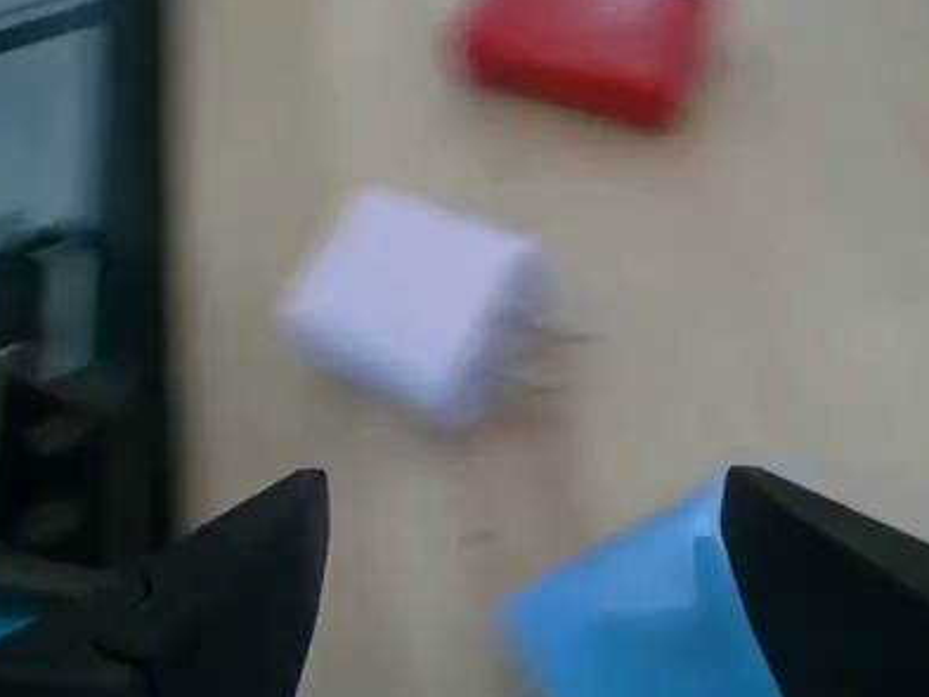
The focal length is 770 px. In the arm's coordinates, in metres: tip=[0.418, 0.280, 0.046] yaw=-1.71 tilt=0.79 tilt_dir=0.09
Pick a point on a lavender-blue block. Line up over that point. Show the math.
Lavender-blue block: pixel (658, 646)
Spot straight below the gripper: (572, 562)
Offset right in the image ≈ 0.015 m
Offset up in the image ≈ -0.018 m
Image right, in the arm's axes = (cos(yaw), sin(yaw)) = (cos(-1.71), sin(-1.71)) = (-0.139, -0.990)
Image up, in the arm's axes = (-sin(yaw), cos(yaw)) = (0.990, -0.139)
Move = offset right · image right + offset up · image up = 0.015 · (-0.139, -0.990) + (-0.018) · (0.990, -0.139) = (-0.020, -0.012) m
Target = tip + move = (0.418, 0.280) + (-0.020, -0.012) = (0.398, 0.268) m
Length of the move = √((-0.020)² + (-0.012)²) = 0.023 m
Already lined up (within 0.02 m)? 0.023 ≥ 0.02, so no
